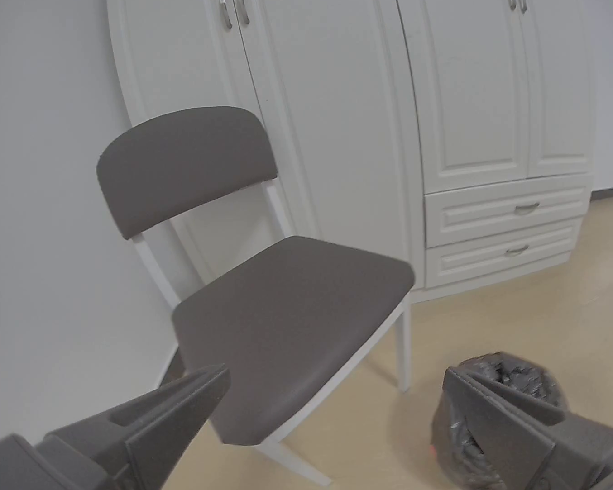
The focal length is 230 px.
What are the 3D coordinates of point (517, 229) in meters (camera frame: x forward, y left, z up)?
(0.645, -0.755, 0.065)

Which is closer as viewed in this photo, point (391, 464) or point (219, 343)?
point (219, 343)

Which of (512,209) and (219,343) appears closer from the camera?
(219,343)

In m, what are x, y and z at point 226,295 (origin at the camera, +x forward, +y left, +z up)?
(0.453, 0.161, -0.098)

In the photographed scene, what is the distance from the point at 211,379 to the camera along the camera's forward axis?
0.263 feet

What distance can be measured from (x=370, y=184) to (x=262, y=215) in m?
0.327

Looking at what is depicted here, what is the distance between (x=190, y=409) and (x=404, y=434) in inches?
25.43

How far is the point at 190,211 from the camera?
704mm

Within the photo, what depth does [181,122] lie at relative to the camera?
1.437 feet

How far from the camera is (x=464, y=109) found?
1.673 feet

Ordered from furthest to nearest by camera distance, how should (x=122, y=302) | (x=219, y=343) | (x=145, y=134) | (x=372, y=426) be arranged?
(x=122, y=302), (x=372, y=426), (x=145, y=134), (x=219, y=343)

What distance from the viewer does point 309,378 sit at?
25.0 centimetres

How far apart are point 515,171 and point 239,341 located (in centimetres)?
89.3

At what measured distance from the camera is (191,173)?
0.463 m

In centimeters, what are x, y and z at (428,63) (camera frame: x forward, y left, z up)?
(46.8, -30.2, 47.9)

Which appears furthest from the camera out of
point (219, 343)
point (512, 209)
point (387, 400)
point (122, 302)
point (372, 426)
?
point (122, 302)

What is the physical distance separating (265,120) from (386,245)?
1.693ft

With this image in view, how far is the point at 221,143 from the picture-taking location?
0.493 m

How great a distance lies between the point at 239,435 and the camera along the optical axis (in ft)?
0.664

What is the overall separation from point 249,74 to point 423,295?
3.033 feet

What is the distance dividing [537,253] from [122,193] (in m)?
1.336

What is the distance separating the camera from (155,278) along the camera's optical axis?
0.458 m

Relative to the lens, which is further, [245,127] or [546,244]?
[546,244]
